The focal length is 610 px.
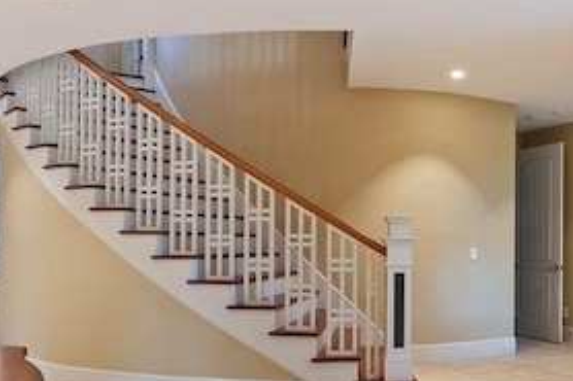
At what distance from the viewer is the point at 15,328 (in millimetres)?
5820

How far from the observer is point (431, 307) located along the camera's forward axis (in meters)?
5.83

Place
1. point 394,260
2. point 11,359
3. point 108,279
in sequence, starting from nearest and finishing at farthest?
point 11,359, point 394,260, point 108,279

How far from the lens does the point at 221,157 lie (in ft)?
15.4

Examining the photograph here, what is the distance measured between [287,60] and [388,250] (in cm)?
256

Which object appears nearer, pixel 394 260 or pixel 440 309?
pixel 394 260

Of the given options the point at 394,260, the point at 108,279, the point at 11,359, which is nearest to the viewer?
the point at 11,359

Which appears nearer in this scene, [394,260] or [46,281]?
[394,260]

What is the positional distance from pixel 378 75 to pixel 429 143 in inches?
37.5

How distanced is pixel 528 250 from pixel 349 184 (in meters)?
2.79

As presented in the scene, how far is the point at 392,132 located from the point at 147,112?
2.31 m

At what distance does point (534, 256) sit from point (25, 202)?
5410 mm

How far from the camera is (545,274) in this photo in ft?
22.4

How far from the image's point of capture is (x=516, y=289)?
7333 mm

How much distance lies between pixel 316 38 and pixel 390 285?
2.82m

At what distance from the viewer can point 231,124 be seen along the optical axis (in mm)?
6038

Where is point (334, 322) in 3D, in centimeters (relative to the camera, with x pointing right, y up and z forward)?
(39, -100, 456)

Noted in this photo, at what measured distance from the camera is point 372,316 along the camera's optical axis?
4696 millimetres

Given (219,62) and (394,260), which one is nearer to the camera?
(394,260)

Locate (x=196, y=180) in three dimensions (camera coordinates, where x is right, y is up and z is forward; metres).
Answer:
(-0.63, 0.07, 4.75)

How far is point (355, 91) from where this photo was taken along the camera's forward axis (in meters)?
5.96

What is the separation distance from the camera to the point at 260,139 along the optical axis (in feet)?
19.6

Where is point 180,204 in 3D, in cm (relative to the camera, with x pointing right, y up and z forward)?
(-80, -13, 506)
